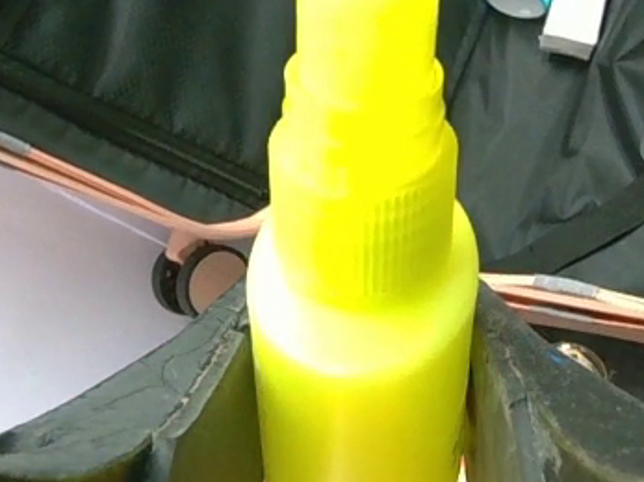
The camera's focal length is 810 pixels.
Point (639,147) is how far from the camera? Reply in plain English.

The depth of point (639,147) is 439 mm.

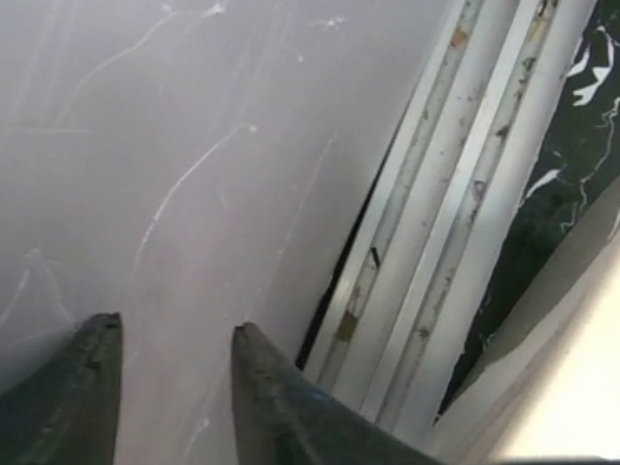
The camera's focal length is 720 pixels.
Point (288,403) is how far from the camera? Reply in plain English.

The depth of point (288,403) is 98 mm.

